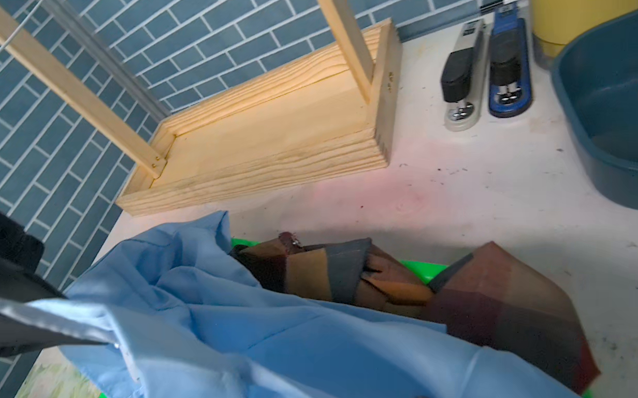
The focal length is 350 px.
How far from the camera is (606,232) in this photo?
31.5 centimetres

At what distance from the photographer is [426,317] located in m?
0.225

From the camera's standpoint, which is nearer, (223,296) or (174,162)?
(223,296)

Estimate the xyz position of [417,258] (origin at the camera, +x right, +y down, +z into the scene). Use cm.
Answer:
(9.6, 5.7, 37.2)

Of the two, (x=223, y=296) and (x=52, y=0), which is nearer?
(x=223, y=296)

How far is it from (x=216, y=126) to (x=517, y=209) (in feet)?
1.936

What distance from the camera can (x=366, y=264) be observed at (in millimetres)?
245

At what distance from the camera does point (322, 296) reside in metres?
0.246

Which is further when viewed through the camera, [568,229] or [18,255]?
[568,229]

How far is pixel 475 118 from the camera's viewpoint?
43.6cm

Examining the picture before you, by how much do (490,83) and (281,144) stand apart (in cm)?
30.0

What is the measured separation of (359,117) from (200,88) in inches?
19.27

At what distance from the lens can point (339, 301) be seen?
0.240m

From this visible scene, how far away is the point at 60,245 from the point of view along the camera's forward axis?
2.313 feet

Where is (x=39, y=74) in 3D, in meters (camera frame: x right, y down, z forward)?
(-0.502, -0.209, 0.568)

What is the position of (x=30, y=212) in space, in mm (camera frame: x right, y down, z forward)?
(-614, 27, 659)

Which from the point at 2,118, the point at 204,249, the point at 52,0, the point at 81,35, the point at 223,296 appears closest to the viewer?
the point at 223,296

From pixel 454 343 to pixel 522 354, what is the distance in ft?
0.130

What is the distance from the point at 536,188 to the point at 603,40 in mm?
131

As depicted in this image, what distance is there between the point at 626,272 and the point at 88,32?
99.5 cm

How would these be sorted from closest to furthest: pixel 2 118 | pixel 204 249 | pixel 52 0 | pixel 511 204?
pixel 204 249, pixel 511 204, pixel 2 118, pixel 52 0

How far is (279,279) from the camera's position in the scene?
28.1 centimetres

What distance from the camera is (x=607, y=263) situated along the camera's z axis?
303mm
